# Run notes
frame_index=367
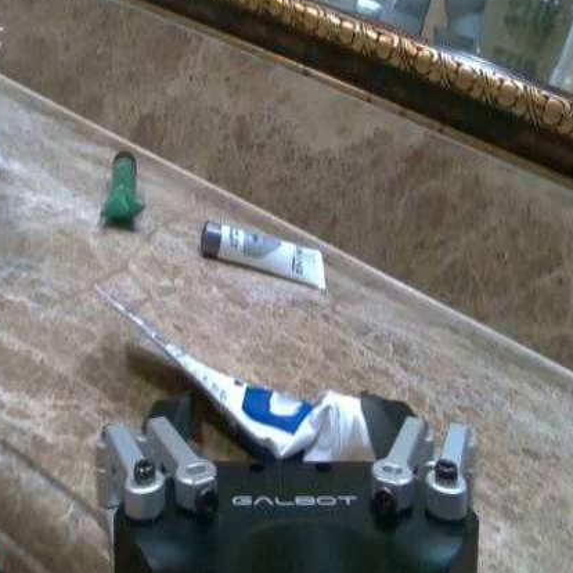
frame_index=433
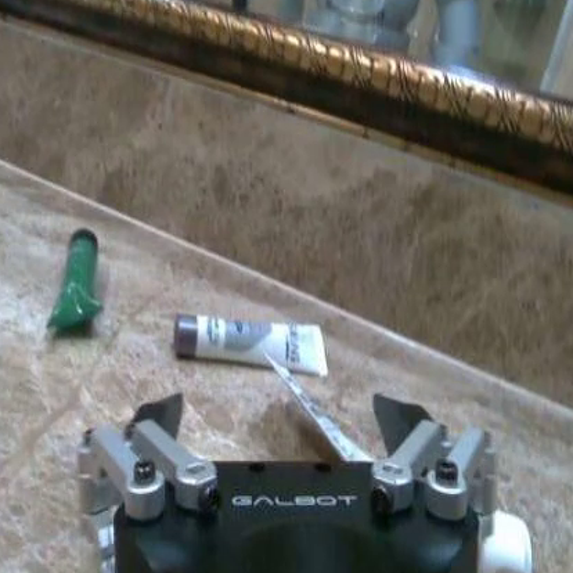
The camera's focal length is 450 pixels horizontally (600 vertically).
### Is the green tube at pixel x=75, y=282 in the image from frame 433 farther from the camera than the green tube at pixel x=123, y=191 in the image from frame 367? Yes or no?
No.

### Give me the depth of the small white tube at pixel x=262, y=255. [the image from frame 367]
Around 38.9 centimeters.

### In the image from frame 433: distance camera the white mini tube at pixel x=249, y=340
Around 32.0 centimeters.

